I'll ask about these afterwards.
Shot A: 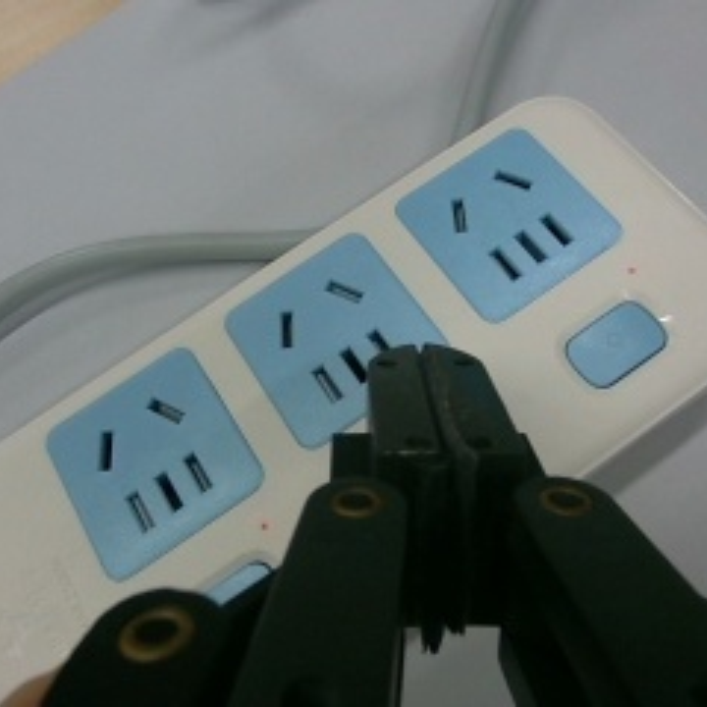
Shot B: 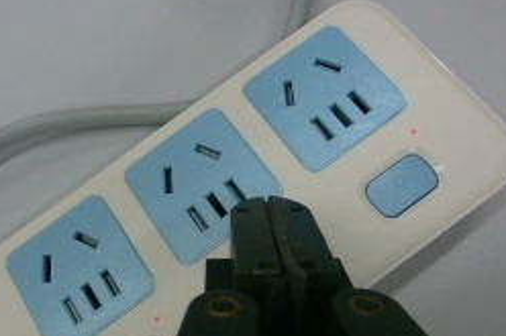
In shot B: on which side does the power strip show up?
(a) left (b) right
(b) right
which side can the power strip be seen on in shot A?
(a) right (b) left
(a) right
